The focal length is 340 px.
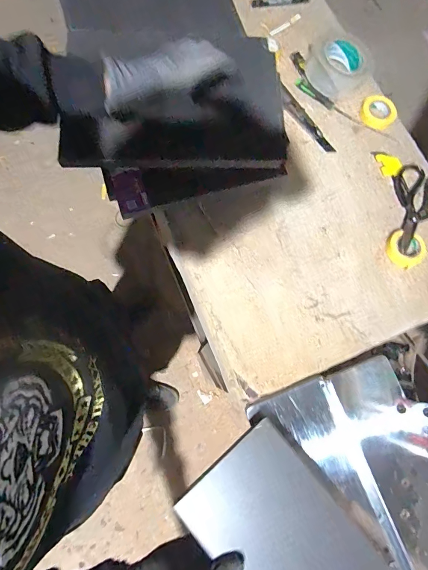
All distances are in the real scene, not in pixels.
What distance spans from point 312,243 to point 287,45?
428mm

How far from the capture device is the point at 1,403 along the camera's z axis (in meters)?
0.225

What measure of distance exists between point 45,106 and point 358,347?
1.796ft

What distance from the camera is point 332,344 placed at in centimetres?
54.7

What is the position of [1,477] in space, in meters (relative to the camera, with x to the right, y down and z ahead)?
(-0.140, 0.127, 0.227)

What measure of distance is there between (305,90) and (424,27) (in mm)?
1853

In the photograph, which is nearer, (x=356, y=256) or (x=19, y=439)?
(x=19, y=439)

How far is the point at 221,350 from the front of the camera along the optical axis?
544 millimetres

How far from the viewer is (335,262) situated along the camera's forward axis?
58.2cm

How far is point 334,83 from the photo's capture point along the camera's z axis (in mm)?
659

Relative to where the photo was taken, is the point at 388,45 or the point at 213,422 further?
the point at 388,45

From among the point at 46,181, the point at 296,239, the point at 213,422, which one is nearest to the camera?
the point at 296,239

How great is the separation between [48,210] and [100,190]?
25.3 cm

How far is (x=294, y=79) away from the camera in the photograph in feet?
2.167

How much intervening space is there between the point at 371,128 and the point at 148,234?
1112 mm

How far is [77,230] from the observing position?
1.581 metres

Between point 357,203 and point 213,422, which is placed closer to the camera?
point 357,203

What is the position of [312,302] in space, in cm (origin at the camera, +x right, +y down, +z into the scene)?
(16.3, 2.9, 56.5)

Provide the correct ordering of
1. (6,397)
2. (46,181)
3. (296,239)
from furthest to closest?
1. (46,181)
2. (296,239)
3. (6,397)

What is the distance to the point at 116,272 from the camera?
1562mm

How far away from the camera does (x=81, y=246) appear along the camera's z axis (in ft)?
5.144

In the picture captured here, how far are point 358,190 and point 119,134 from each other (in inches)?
16.80

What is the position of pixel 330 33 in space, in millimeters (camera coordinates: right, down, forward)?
(240, -518, 686)
